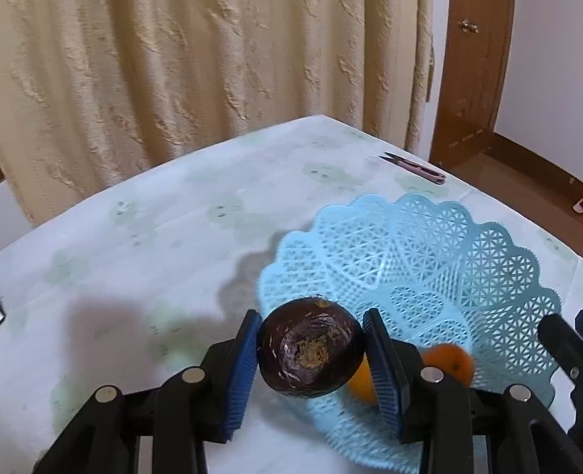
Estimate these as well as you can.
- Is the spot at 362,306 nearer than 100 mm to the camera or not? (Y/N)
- N
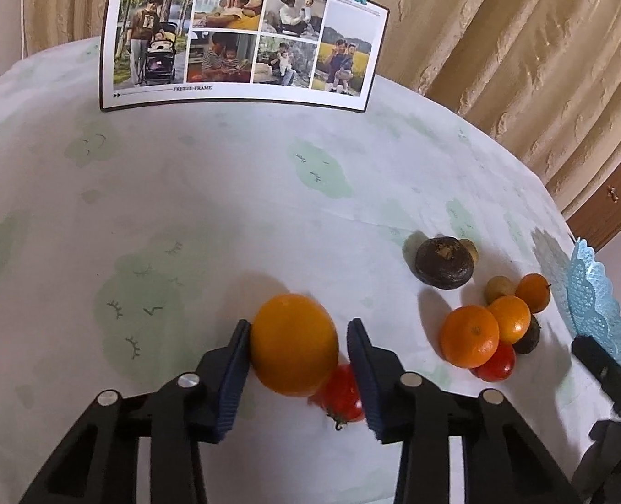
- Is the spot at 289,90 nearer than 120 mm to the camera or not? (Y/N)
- N
